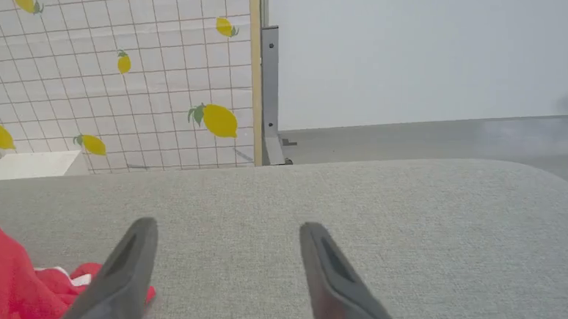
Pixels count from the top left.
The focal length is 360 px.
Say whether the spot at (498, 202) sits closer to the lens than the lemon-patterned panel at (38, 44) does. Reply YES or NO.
YES.
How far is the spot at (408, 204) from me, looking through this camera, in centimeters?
35.1 centimeters.
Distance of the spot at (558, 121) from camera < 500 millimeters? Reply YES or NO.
NO.
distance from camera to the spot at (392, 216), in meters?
0.332 meters.
